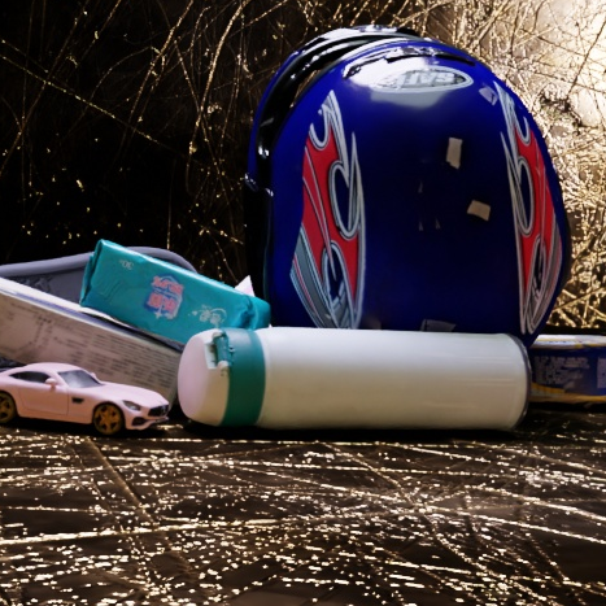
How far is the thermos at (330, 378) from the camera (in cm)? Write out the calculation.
Opposite edges: (177, 378), (528, 378)
Real size across the line of sight: about 22.6 cm
Size in the image = 528 - 177 = 351 px
Focal length: about 1190 px
Depth = focal length * real size / size in the image = 1190 * 22.6 / 351 = 76.6 cm
